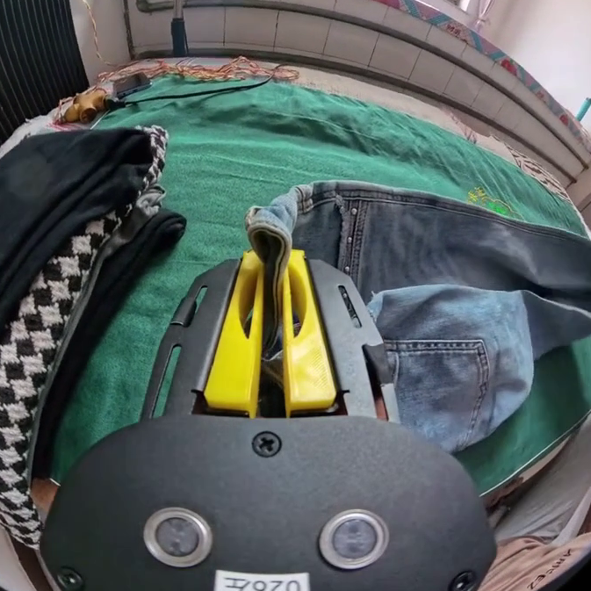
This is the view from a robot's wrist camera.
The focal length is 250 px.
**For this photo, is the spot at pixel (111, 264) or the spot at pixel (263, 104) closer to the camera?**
spot at pixel (111, 264)

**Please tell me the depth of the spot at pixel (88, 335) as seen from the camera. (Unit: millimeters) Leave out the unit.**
315

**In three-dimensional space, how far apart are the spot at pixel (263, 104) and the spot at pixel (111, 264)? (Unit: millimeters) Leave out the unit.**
696

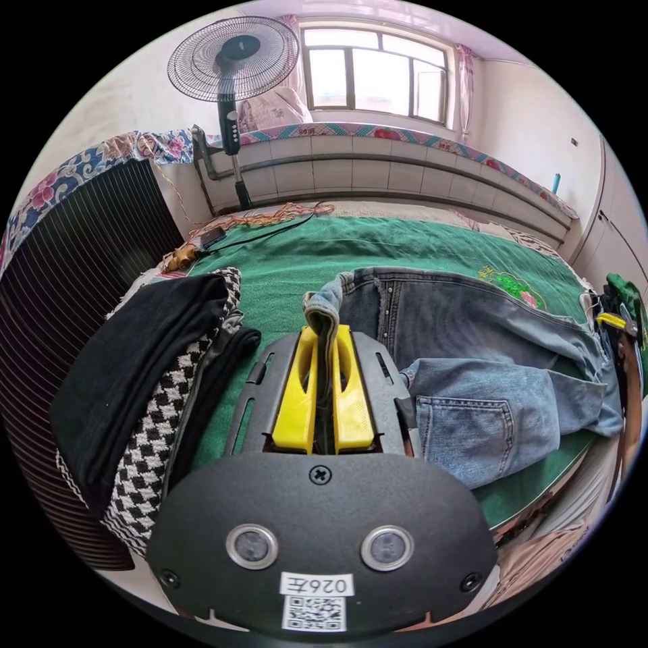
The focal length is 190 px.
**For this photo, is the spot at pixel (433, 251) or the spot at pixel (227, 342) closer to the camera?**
spot at pixel (227, 342)

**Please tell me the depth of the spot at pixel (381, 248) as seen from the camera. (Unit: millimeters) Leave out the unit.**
763

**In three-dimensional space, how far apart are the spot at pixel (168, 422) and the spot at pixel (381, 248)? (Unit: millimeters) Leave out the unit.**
908

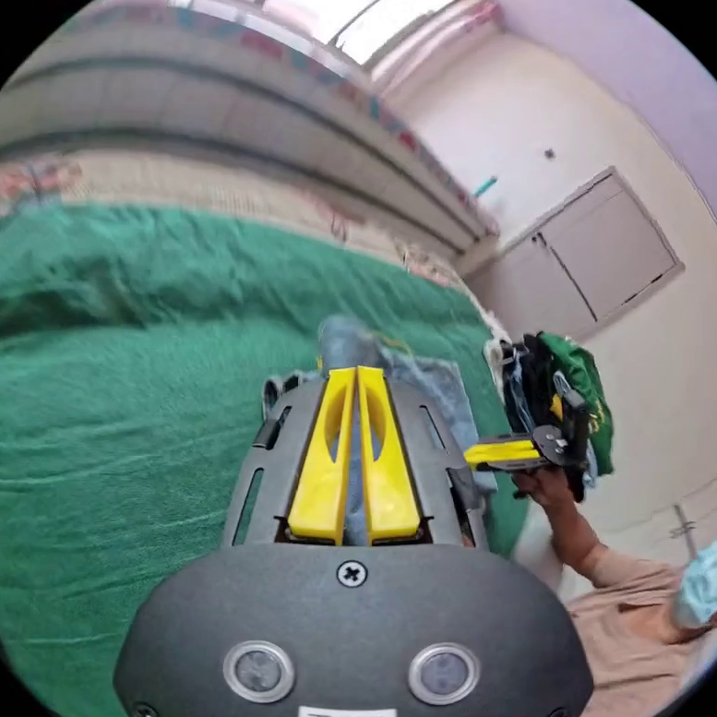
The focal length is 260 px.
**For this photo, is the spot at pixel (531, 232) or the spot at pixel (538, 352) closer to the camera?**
spot at pixel (538, 352)

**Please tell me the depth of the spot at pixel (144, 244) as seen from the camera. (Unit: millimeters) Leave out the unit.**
404

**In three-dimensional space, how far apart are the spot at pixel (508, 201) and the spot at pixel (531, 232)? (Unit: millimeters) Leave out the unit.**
610

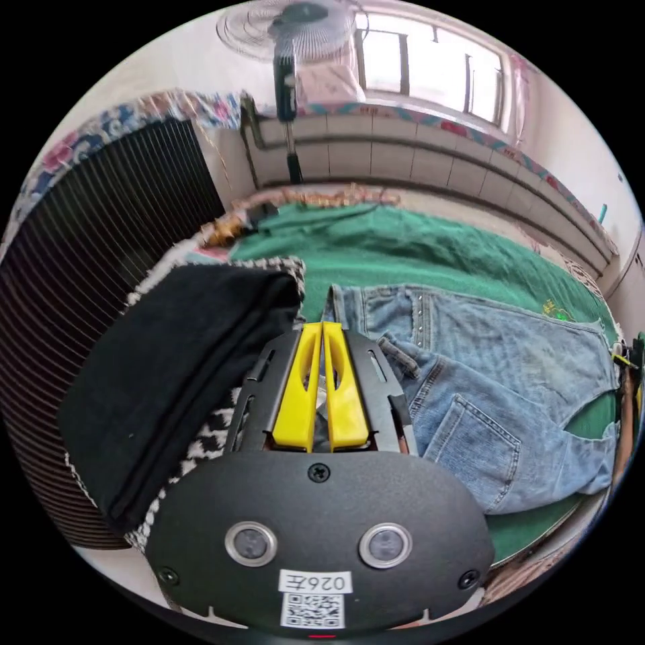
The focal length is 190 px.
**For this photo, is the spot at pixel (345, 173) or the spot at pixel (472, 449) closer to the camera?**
spot at pixel (472, 449)

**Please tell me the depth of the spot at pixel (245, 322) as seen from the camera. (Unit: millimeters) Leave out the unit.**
289

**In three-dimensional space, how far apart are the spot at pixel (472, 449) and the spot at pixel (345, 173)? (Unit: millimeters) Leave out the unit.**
2049

